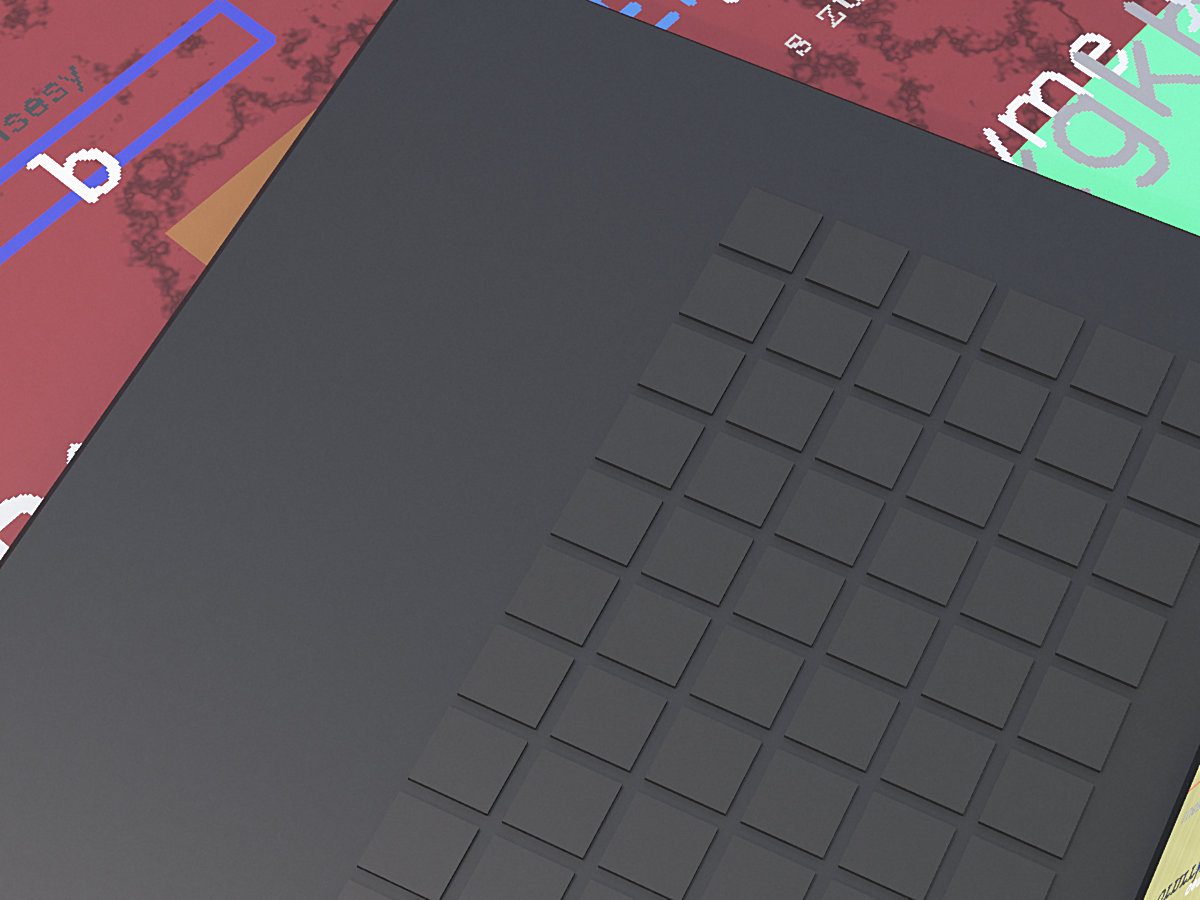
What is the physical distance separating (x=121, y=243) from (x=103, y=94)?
0.132 feet

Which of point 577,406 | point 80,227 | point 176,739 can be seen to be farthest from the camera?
point 80,227

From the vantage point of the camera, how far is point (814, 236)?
569 millimetres

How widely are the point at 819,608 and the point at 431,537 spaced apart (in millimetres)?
74

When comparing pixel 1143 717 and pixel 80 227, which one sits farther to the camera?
pixel 80 227

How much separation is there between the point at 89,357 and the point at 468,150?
3.48 inches

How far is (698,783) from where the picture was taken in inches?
19.80

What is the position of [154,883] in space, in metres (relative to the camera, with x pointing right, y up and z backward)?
(-0.078, -0.076, -0.492)

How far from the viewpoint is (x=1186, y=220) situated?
1.930 feet

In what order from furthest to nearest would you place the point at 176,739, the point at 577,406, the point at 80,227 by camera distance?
the point at 80,227 > the point at 577,406 > the point at 176,739

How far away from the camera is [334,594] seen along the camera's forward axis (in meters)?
0.523

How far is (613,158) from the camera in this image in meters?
0.579

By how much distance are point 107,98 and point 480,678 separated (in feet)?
0.552

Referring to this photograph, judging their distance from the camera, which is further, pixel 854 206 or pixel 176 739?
pixel 854 206

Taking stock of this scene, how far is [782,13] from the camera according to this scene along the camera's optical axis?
617mm

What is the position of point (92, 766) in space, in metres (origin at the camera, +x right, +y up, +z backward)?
(-0.091, -0.057, -0.504)

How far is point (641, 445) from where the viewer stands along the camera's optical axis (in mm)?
541

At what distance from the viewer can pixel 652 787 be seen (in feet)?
1.652

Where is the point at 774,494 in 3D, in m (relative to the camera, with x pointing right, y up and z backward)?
(0.033, -0.009, -0.535)

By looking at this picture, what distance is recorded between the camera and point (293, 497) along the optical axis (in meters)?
0.535

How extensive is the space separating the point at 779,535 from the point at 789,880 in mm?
70

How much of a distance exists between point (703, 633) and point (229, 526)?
0.302ft
